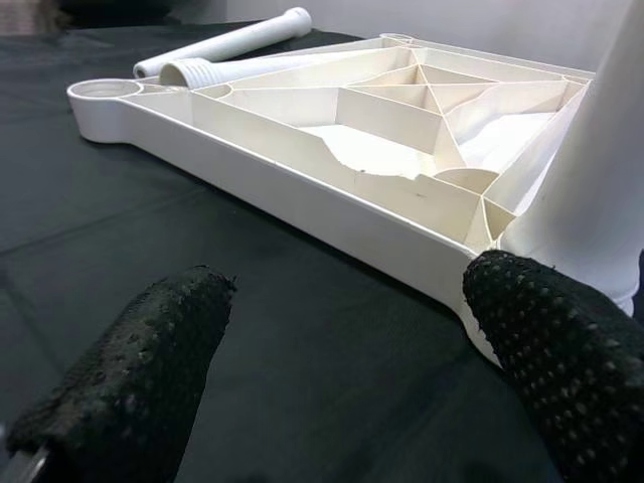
- Estimate the distance from the camera to the spot at (277, 225). [metres]
= 0.234
- What's the distance from my viewpoint to the spot at (465, 235)? [metres]
= 0.196
- How far from the camera would you say the spot at (88, 177) is? [metres]
= 0.260
- Give the range difference of the spot at (476, 385) relative to the spot at (590, 344). [metres]
= 0.094
